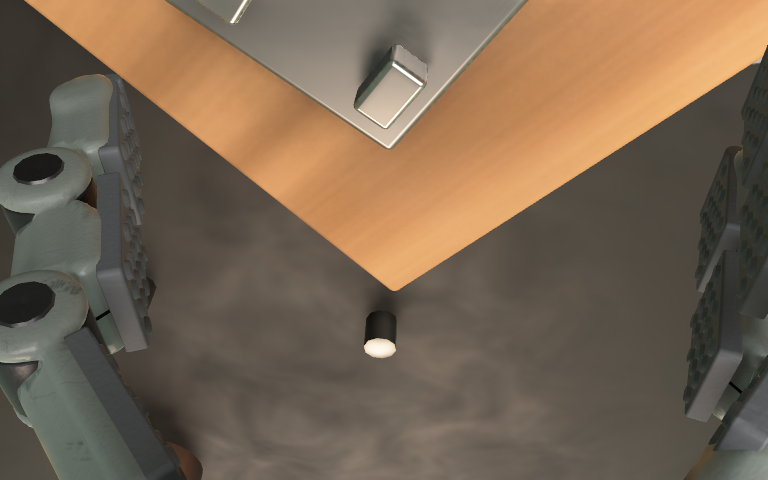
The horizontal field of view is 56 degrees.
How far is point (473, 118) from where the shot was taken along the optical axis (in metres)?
0.25

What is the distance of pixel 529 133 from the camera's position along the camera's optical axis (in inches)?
10.02

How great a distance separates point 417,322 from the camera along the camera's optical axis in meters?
0.37

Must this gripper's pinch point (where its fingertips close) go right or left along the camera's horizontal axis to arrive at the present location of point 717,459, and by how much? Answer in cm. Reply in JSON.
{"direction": "right", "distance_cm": 2.4}

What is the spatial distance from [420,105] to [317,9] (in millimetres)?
45

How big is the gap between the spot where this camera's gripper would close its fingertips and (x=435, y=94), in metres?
0.09

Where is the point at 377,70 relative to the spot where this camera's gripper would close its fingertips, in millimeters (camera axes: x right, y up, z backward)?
(-11, 28, -77)

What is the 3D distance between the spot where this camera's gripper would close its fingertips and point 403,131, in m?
0.10

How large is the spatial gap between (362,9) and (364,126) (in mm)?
41

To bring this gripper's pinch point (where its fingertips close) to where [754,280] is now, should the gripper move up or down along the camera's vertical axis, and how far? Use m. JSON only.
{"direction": "down", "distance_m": 0.029}

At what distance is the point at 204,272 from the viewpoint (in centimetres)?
35.0

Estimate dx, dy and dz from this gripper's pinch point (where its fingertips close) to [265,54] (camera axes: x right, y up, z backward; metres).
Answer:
(-0.047, 0.036, -0.087)

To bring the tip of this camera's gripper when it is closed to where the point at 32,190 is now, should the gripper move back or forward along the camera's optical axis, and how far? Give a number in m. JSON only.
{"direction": "back", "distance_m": 0.031}

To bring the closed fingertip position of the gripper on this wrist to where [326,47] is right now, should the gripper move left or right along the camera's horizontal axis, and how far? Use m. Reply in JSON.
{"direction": "left", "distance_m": 0.027}

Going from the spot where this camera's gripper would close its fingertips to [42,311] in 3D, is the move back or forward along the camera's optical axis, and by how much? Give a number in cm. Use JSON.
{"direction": "back", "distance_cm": 5.0}

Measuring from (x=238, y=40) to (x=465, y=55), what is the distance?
72 mm

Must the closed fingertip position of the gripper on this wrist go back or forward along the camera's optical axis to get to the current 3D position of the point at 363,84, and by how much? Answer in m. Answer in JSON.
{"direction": "forward", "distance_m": 0.084}

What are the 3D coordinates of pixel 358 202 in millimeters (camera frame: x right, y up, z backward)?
(-10, 15, -283)

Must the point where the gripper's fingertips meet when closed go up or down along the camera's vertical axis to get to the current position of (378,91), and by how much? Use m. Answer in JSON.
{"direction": "up", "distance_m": 0.022}

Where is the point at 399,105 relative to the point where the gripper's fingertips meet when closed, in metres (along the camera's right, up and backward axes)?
(-0.004, 0.018, -0.079)
